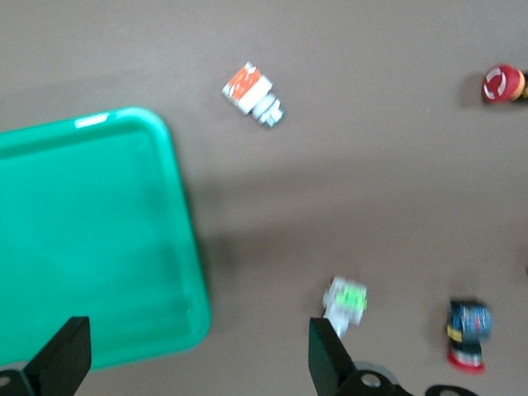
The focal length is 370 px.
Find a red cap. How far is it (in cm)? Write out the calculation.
Location: (503, 82)
Edges: (503, 64), (503, 101)
Size in the image = 101 - 64 = 37 px
True size ≈ 3.7 cm
Distance from the camera = focal length × true size / size in the image = 370 × 3.7 / 37 = 37.0 cm
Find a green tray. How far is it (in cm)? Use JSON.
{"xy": [54, 221], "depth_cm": 40.2}
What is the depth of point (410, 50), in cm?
39.0
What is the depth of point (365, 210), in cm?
41.7
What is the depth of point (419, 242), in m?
0.426
